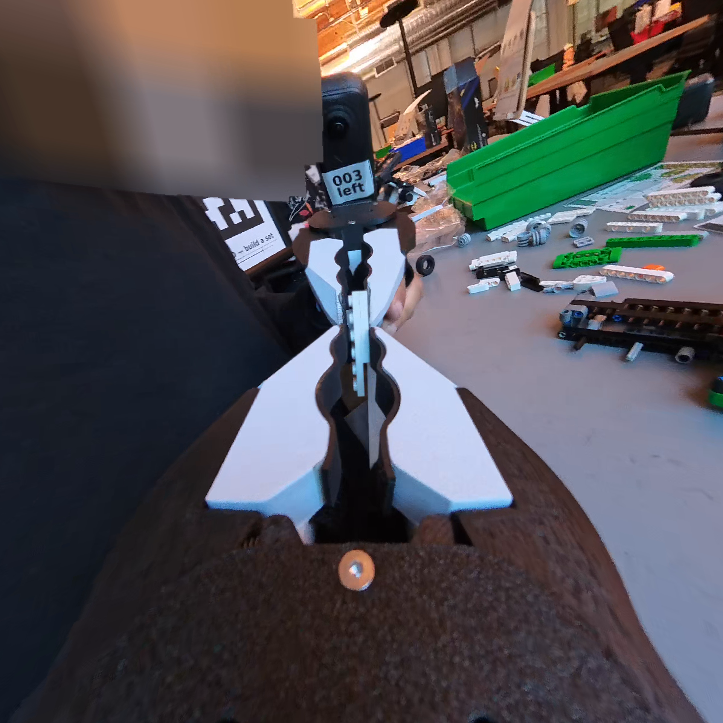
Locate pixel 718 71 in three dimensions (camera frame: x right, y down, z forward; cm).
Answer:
(364.3, -295.5, 309.4)

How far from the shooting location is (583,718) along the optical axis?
3.6cm

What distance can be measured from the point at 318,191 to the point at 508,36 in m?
0.812

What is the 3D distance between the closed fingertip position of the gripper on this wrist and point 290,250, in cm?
63.5

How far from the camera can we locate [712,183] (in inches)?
12.90

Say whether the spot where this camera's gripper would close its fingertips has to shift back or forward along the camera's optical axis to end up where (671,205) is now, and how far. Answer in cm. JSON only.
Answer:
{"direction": "forward", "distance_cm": 18.3}

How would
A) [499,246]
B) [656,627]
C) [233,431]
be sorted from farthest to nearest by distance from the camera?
[499,246]
[656,627]
[233,431]

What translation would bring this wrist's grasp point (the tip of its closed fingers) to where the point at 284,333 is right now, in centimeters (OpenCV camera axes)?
(-9.1, -1.8, 21.0)

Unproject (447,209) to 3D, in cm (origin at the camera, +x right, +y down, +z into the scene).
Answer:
(15.5, -27.3, 54.5)

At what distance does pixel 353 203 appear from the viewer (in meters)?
0.262

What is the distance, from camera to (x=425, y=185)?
1.276 meters

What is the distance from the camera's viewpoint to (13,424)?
132 mm

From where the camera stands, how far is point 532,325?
0.282 m

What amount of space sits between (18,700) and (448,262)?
1.762ft

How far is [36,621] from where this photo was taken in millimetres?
123

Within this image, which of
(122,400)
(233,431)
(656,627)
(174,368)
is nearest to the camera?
(233,431)

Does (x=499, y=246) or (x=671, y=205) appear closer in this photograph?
(x=671, y=205)

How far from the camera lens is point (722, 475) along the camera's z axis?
14.3 cm

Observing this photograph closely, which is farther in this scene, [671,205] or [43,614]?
[671,205]

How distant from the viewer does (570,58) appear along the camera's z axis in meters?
4.347

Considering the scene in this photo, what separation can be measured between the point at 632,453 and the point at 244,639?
205 millimetres

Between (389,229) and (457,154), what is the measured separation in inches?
59.32

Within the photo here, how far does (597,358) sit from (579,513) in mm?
211

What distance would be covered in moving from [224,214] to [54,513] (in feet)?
1.954

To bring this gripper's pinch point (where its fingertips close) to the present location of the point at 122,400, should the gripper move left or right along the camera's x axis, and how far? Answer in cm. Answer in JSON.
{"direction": "left", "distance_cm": 13.4}

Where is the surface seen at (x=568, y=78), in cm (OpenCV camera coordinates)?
(183.7, -251.7, 269.8)
